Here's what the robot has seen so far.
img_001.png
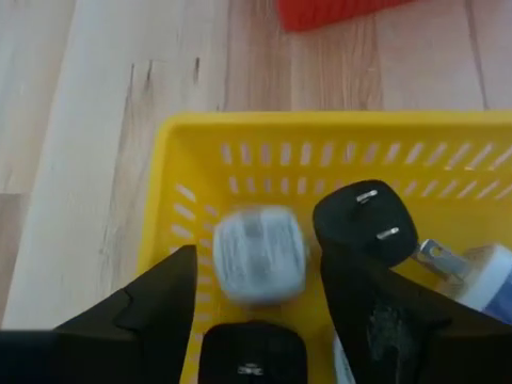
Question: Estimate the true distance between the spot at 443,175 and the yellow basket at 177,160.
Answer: ~9.3 cm.

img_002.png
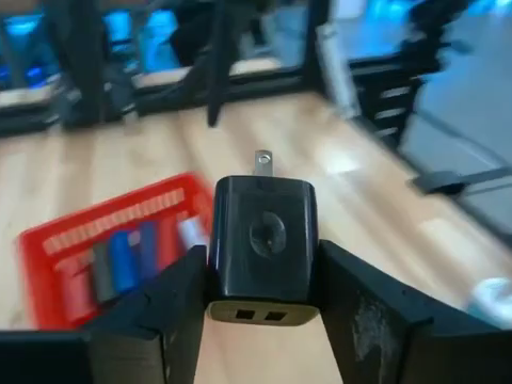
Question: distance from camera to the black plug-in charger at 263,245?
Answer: ~9.6 cm.

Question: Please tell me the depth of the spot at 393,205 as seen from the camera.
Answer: ~37.4 cm.

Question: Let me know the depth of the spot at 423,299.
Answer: ~7.0 cm.

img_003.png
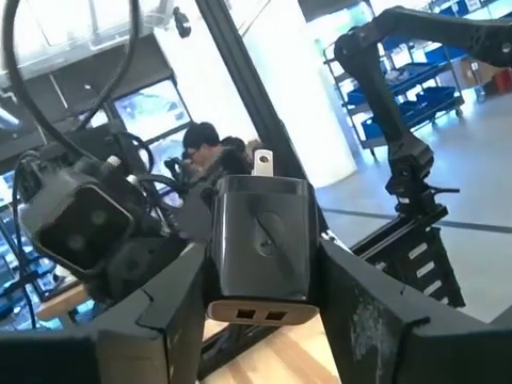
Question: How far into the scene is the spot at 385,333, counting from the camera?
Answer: ~6.5 cm.

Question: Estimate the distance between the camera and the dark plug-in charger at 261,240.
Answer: ~9.7 cm.

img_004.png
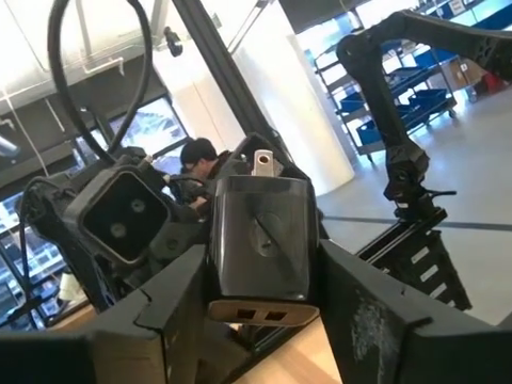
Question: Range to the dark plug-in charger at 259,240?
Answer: ~9.6 cm.

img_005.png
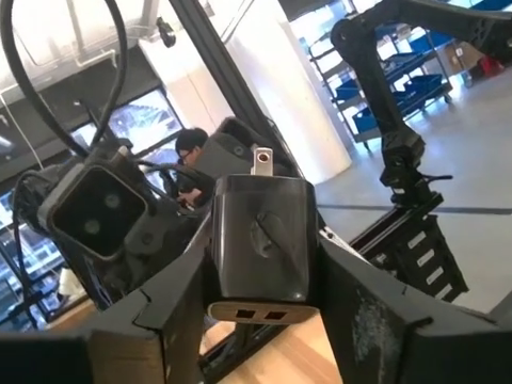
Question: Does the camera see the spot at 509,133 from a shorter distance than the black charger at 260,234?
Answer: No.

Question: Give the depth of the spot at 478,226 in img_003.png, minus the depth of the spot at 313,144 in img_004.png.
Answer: -209.8 cm.

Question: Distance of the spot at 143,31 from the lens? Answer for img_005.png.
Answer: ~427.9 cm.

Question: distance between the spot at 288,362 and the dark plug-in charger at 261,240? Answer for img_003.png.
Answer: ~47.7 cm.

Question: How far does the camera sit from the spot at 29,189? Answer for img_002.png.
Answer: ~38.2 cm.

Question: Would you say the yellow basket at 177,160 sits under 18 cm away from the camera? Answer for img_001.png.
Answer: Yes.

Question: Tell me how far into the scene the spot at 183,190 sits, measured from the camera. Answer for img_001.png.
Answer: ~11.8 cm.

